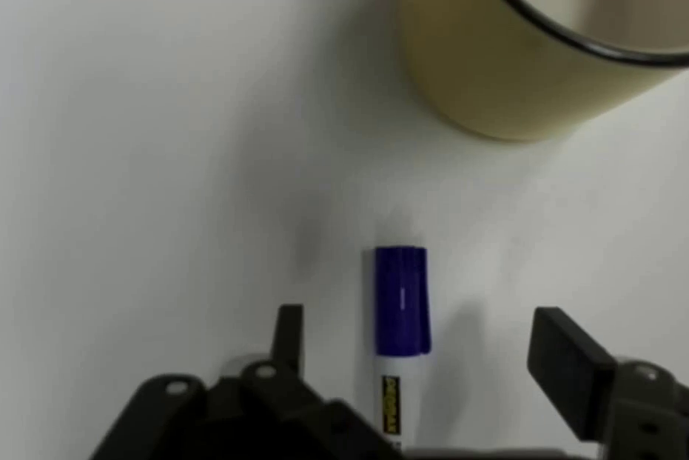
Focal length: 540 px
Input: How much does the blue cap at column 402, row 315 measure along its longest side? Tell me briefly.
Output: 0.038 m end to end.
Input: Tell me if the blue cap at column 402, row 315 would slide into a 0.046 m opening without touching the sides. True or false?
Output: True.
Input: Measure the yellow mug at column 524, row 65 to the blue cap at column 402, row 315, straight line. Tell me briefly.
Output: 0.087 m
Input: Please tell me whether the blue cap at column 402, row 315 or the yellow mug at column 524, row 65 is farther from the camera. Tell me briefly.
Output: I'd go with the blue cap.
